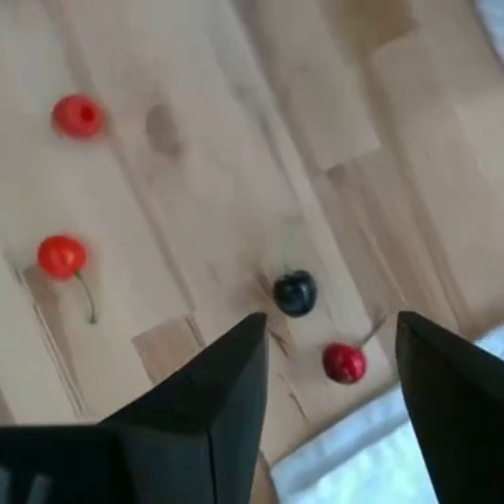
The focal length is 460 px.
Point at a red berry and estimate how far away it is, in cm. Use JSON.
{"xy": [345, 364], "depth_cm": 24.4}
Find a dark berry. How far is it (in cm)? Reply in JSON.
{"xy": [293, 293], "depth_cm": 24.0}
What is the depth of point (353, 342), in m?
0.259
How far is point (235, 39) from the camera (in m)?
0.252
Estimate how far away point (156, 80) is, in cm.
25.6
